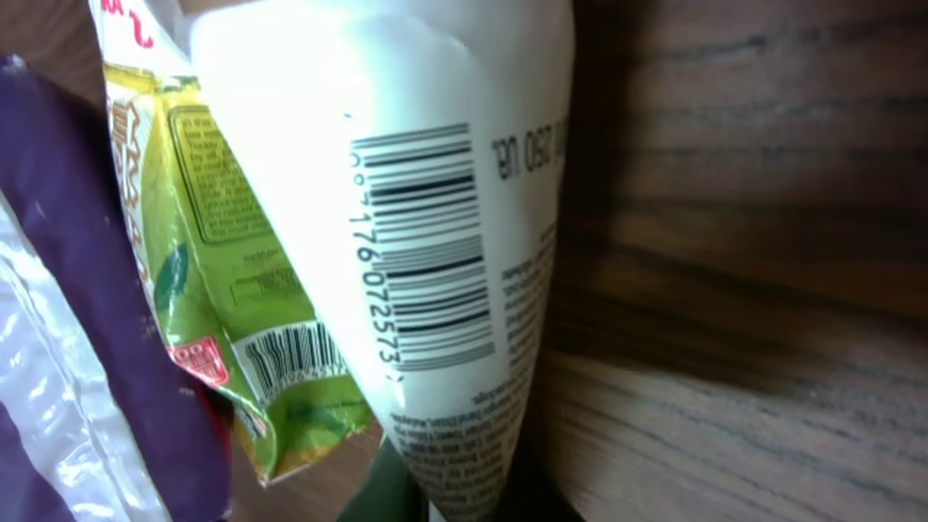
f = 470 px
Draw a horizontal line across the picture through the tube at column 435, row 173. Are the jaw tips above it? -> No.
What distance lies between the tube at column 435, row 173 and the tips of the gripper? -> 62 millimeters.
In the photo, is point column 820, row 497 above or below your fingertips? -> Below.
